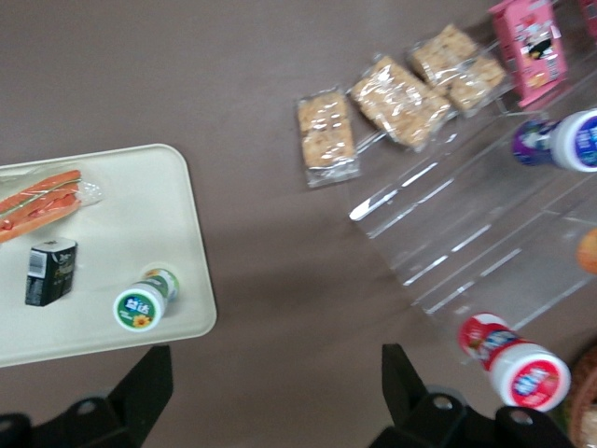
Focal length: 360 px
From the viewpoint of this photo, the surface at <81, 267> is 19.0 in away.
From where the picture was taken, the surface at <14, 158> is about 17.8 in away.
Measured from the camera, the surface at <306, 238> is 19.4 in away.
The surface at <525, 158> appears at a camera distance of 15.0 in.
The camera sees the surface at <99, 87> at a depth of 17.4 in.
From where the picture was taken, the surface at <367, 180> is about 18.9 in away.
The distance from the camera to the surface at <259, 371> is 20.7 in.
